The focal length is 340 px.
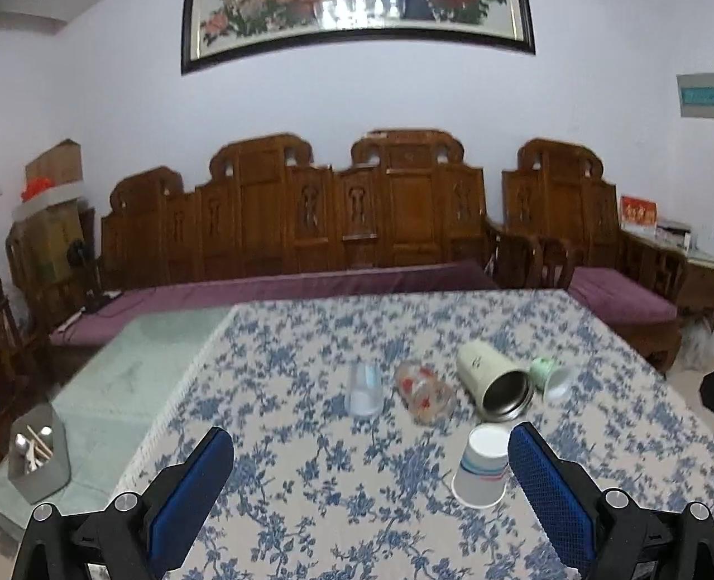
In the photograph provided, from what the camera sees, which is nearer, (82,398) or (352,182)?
(82,398)

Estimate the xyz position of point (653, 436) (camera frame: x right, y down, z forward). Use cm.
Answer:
(47.3, 21.6, 35.3)

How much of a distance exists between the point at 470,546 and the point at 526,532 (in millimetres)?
68

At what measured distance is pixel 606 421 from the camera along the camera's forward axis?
0.413 meters

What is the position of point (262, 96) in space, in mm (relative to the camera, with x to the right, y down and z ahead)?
(-465, -960, 1456)

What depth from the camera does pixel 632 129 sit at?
4.385 ft

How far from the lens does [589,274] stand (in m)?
1.331

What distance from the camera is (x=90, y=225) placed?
5.405ft

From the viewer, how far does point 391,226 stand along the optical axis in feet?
5.096

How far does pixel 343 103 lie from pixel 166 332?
125.7cm

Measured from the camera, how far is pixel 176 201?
1.588m

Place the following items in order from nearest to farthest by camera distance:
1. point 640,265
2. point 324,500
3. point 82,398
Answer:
point 324,500 → point 82,398 → point 640,265

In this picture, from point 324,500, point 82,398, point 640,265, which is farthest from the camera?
point 640,265

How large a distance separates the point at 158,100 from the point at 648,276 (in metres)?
2.647

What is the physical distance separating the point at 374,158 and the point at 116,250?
151.2cm

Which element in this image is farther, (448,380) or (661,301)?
(661,301)

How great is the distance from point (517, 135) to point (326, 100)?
3.067ft

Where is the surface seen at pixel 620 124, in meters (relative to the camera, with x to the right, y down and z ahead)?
(1.446, -0.997, 1.343)

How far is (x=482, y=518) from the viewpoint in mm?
308

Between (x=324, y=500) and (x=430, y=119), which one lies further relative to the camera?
(x=430, y=119)

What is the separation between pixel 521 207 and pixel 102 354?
1.775m

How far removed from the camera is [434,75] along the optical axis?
4.559 ft

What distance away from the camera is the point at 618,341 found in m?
0.630
